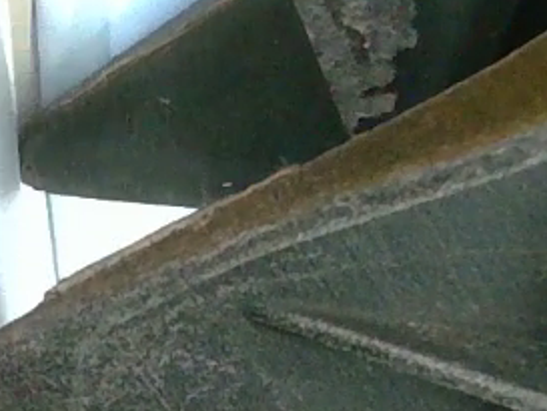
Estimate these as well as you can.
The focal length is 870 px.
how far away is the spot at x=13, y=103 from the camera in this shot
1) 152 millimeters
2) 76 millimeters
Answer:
1) 152 millimeters
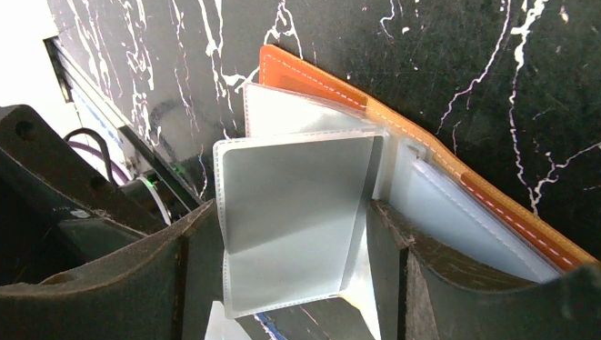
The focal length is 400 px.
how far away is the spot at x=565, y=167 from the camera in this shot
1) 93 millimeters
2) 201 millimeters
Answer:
1) 93 millimeters
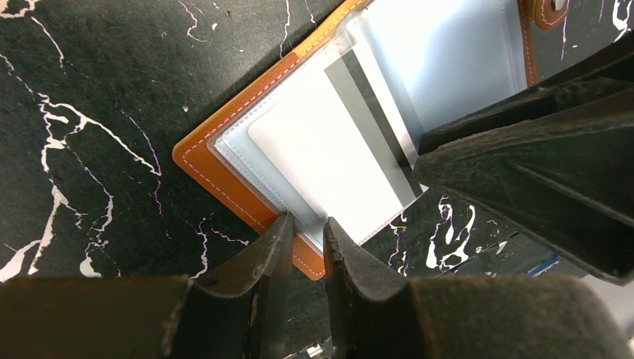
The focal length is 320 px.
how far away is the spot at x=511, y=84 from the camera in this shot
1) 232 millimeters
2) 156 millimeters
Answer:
2) 156 millimeters
